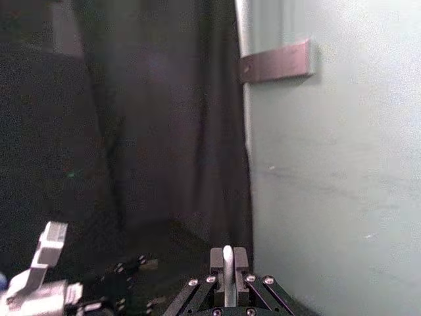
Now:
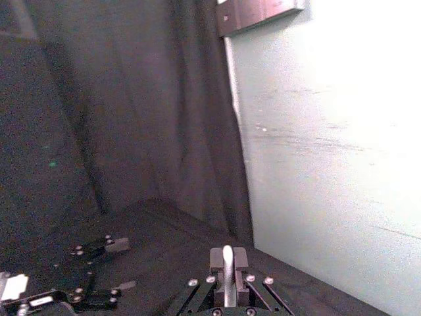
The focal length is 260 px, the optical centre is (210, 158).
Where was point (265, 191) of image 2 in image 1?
[268, 222]
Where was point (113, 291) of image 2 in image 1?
[148, 305]
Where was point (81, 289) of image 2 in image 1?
[124, 300]
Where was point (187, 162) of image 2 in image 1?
[200, 190]
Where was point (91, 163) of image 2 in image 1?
[117, 185]
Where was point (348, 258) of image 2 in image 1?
[340, 291]
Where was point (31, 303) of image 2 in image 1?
[85, 308]
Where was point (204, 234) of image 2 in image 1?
hidden
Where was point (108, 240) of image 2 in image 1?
[143, 260]
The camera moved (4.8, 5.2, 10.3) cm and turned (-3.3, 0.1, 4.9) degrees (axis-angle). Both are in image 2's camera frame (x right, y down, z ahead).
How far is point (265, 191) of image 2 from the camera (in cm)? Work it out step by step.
In image 1: (268, 222)
Lens distortion: small
Corrected for the turn = (268, 222) rotated by (3.3, -0.1, -4.9) degrees = (271, 201)
Disparity in y = 201 − 191 = 10 px
Pixels from centre = 201 − 158 = 43 px
Depth = (focal length × move down − pixels from centre × move ahead) ÷ disparity = (260 × 5.2 − 43 × 10.3) ÷ 10 = (1352 − 442.9) ÷ 10 = 909.1 ÷ 10 = 90.9 cm
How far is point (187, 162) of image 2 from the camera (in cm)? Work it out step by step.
In image 1: (200, 190)
Lens distortion: small
Corrected for the turn = (200, 190) rotated by (3.3, -0.1, -4.9) degrees = (202, 176)
Disparity in x = 202 − 187 = 15 px
Pixels from centre = 202 − 210 = -8 px
Depth = (focal length × move right − pixels from centre × move ahead) ÷ disparity = (260 × 4.8 − (-8) × 10.3) ÷ 15 = (1248 − (-82.4)) ÷ 15 = 1330.4 ÷ 15 = 88.7 cm
